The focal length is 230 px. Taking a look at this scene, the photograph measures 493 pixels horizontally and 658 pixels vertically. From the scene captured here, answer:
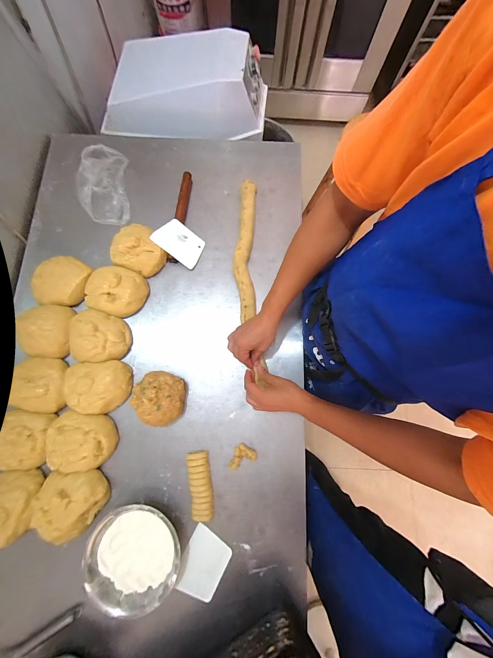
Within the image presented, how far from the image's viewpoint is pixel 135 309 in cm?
60.1

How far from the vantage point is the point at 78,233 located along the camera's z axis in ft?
2.204

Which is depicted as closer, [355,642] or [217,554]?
[355,642]

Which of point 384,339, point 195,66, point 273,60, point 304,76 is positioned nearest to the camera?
point 384,339

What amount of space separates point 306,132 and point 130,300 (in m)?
1.710

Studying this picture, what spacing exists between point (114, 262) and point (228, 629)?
0.863 meters

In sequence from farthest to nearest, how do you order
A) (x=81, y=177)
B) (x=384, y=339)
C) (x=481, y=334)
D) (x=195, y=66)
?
(x=195, y=66) > (x=81, y=177) > (x=384, y=339) > (x=481, y=334)

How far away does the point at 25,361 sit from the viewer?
562mm

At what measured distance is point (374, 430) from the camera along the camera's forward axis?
0.394 metres

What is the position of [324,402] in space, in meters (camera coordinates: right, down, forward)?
(0.156, 0.147, 0.469)

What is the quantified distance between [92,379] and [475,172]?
0.692 meters

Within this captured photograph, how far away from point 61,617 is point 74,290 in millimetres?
712

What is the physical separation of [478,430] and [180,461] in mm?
551

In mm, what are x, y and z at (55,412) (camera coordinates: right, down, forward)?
(-460, 202, 564)

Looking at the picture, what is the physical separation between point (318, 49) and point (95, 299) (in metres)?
1.909

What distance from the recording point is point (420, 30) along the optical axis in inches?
47.59

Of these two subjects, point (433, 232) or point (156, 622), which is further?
point (156, 622)

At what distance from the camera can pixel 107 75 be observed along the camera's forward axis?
104.1 cm

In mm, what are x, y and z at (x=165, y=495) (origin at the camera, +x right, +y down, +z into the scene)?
(-188, 385, 543)

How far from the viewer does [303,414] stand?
48.2 cm

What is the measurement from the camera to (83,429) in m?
0.525

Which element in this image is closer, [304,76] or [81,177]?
[81,177]

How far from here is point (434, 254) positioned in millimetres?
225
